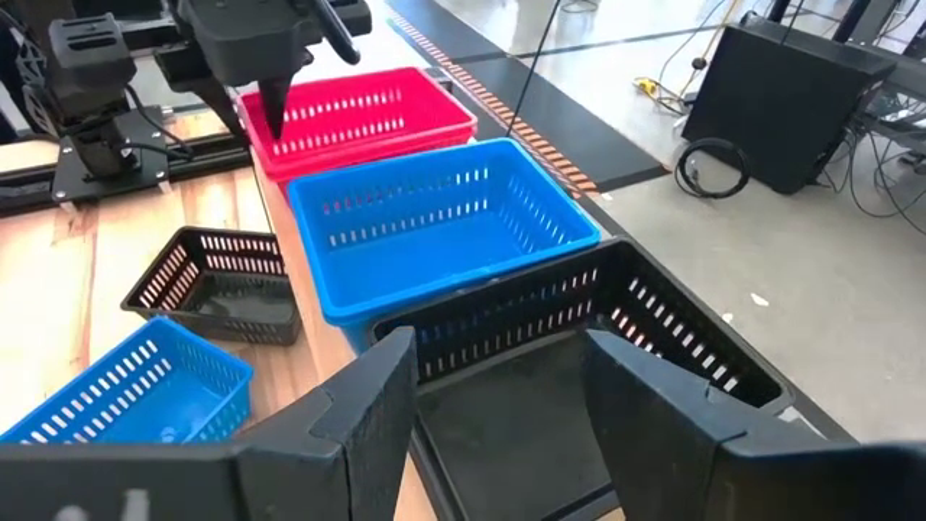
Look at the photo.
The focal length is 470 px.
The approach depth from the fingertips to the blue basket at (426, 222) is about 9 inches.
The lateral move that lines the hand up with the red basket at (374, 116) is 3 inches left.
To center on the blue basket at (426, 222), the arm must translate left.
The fingertips would draw level with the red basket at (374, 116) after a forward move of 13 inches.
